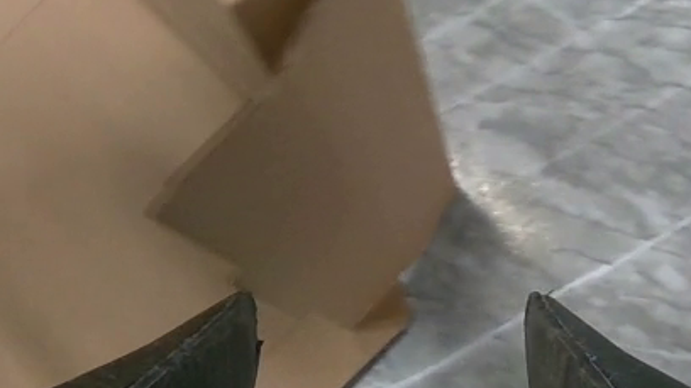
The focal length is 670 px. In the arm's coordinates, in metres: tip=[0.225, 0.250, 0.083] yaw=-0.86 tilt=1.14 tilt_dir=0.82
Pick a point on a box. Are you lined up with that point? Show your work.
Box: pixel (175, 116)
Where the gripper would land if lowered vertically: (451, 339)
Offset right in the picture ≈ -0.109 m
Offset up in the picture ≈ 0.089 m
Picture right, in the arm's axes = (cos(yaw), sin(yaw)) = (cos(-0.86), sin(-0.86)) = (0.652, -0.758)
Picture up, in the arm's axes = (-sin(yaw), cos(yaw)) = (0.758, 0.652)
Move = offset right * picture right + offset up * picture up = -0.109 * (0.652, -0.758) + 0.089 * (0.758, 0.652) = (-0.004, 0.141) m
Target = tip + move = (0.225, 0.250) + (-0.004, 0.141) = (0.221, 0.391) m
Length of the move = sqrt((-0.004)^2 + 0.141^2) = 0.141 m
Lined up (within 0.02 m)? 0.141 >= 0.02, so no
